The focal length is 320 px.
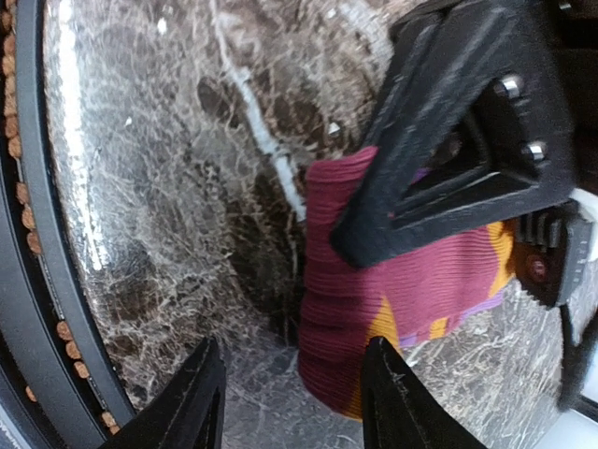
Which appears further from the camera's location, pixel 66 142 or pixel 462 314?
pixel 462 314

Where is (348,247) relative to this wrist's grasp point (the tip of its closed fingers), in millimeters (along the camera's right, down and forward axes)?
(15, -24, 6)

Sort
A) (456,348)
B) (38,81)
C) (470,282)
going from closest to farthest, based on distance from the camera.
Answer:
(38,81) < (470,282) < (456,348)

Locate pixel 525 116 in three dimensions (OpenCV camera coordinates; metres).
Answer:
(0.061, -0.028, 0.064)

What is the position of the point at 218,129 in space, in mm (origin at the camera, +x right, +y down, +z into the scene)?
(-23, -31, 99)

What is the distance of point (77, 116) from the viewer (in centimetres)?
8.2

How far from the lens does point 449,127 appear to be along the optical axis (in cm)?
6.8

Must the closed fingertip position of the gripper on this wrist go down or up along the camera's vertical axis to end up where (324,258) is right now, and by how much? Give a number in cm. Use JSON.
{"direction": "up", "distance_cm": 2.0}

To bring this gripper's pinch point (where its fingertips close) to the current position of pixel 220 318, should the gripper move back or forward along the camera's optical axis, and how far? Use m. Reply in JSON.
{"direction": "forward", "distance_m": 0.030}

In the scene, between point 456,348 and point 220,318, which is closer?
point 220,318

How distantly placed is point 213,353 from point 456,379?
0.185 meters

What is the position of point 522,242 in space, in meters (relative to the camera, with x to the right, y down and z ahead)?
(0.114, 0.008, 0.128)

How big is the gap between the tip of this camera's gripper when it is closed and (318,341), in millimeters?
21

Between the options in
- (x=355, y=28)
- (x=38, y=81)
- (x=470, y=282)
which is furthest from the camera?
(x=470, y=282)

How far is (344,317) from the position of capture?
94mm

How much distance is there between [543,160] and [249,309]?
0.109 metres

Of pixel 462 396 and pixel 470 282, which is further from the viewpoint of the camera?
pixel 462 396

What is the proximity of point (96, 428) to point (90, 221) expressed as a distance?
8.8cm

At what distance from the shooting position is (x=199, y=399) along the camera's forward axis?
0.181ft

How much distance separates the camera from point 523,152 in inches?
2.86

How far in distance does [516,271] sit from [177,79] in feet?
0.581

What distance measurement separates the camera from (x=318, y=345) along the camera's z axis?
9.9 cm

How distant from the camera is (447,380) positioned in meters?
0.173

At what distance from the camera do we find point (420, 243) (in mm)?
88

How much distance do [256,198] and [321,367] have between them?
61mm

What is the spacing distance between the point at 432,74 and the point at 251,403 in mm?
135

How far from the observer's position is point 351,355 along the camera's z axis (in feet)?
0.305
